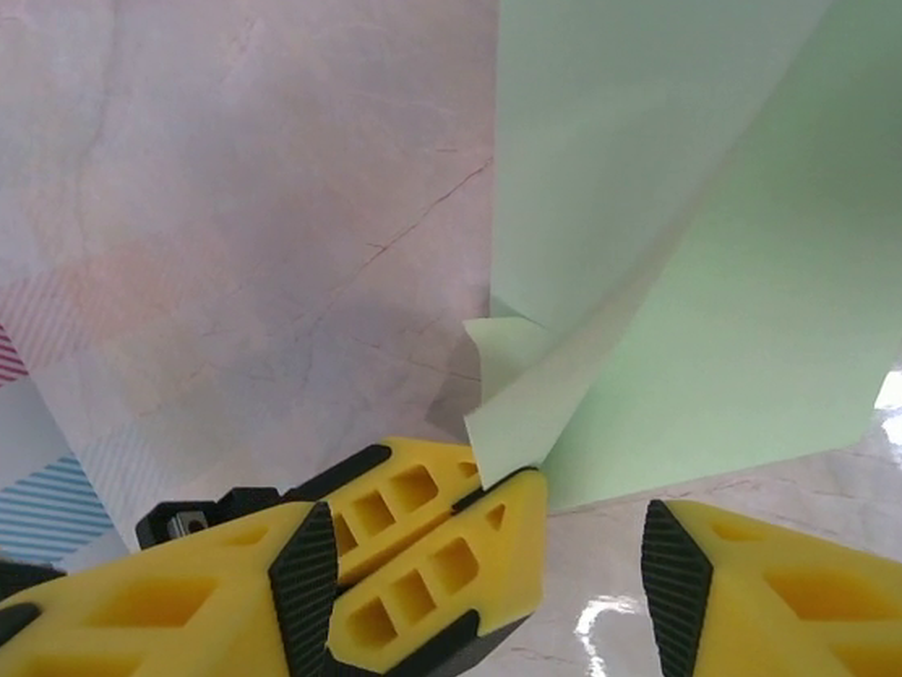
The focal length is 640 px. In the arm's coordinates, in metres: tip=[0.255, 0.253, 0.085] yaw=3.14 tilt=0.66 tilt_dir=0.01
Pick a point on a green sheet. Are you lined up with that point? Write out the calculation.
Green sheet: pixel (750, 356)
Going straight down, the gripper lands at: (686, 325)
Offset right in the picture ≈ 0.015 m
Offset up in the picture ≈ -0.003 m
Picture right, in the arm's axes = (cos(yaw), sin(yaw)) = (cos(3.14), sin(3.14)) = (-1.000, 0.002)
Picture up, in the arm's axes = (-sin(yaw), cos(yaw)) = (-0.002, -1.000)
Move = offset right × picture right + offset up × picture up = 0.015 × (-1.000, 0.002) + (-0.003) × (-0.002, -1.000) = (-0.015, 0.003) m
Target = tip + move = (0.255, 0.253) + (-0.015, 0.003) = (0.240, 0.256) m
Distance to move = √((-0.015)² + 0.003²) = 0.015 m
Lined up (within 0.02 m)? 0.015 < 0.02, so yes
